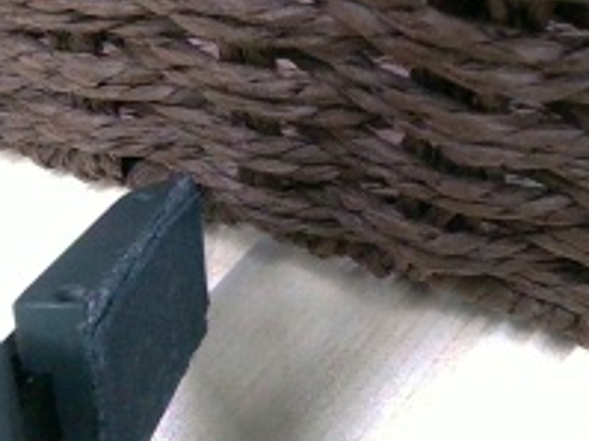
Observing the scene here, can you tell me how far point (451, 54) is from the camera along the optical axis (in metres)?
0.064

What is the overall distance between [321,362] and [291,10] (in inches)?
2.37

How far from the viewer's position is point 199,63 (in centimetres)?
9.2

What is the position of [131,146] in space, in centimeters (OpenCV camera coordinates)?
(-2.4, -1.1, 10.0)

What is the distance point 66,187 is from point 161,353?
0.050m

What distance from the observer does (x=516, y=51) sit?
2.37 inches

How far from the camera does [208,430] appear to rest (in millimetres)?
101

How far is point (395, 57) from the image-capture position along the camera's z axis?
0.072 metres

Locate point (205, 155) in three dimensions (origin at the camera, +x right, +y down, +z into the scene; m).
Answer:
(-0.012, -0.009, 0.093)

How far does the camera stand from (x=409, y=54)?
2.72 inches

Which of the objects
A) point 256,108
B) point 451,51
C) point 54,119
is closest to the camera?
point 451,51

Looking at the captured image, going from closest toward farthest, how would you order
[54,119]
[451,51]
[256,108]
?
[451,51] < [256,108] < [54,119]

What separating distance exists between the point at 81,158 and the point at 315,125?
0.132 feet

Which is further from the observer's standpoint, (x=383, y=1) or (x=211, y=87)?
(x=211, y=87)

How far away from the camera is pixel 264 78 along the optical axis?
8.9cm

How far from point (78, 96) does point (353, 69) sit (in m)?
0.051

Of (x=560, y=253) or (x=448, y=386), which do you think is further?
(x=448, y=386)

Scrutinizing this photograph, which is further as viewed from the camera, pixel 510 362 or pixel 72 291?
pixel 510 362

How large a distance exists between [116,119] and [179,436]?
1.90 inches

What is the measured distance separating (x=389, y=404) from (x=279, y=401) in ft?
0.060

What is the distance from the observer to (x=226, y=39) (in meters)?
0.087

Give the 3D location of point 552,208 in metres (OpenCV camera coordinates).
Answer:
(0.030, -0.001, 0.072)

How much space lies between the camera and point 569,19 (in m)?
0.059
